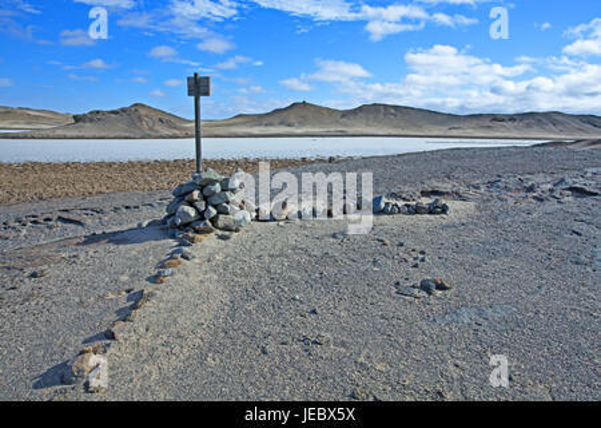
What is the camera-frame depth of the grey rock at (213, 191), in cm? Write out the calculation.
Opposite edges: (202, 193), (220, 185)
True span across the line of sight ≈ 27.7 cm
Apparent span = √((220 - 202)² + (193 - 185)²) = 20 px
Focal length ≈ 440 px
Depth = focal length × true span / apparent span = 440 × 27.7 / 20 = 609.4 cm
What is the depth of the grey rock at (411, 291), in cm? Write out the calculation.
Opposite edges: (396, 289), (427, 295)
True span across the line of sight ≈ 29.3 cm
Apparent span = √((427 - 396)² + (295 - 289)²) = 32 px
Depth = focal length × true span / apparent span = 440 × 29.3 / 32 = 402.9 cm
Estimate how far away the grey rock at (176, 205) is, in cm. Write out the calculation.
Opposite edges: (181, 197), (167, 214)
True span across the line of sight ≈ 30.1 cm
Apparent span = √((181 - 167)² + (214 - 197)²) = 22 px
Depth = focal length × true span / apparent span = 440 × 30.1 / 22 = 602.0 cm
